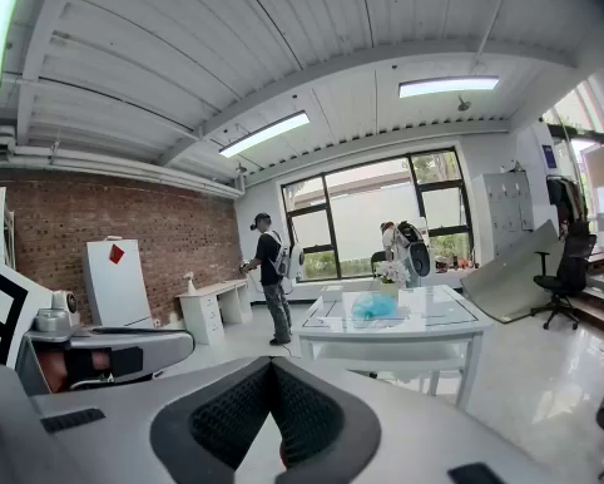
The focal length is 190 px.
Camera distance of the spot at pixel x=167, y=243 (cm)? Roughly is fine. 243cm
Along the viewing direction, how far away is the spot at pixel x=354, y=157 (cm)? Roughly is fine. 336cm
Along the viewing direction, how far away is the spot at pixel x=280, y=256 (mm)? 2049mm
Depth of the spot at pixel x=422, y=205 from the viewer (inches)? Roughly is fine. 127in
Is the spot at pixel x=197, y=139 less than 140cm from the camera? No
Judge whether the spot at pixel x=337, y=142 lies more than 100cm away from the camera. Yes
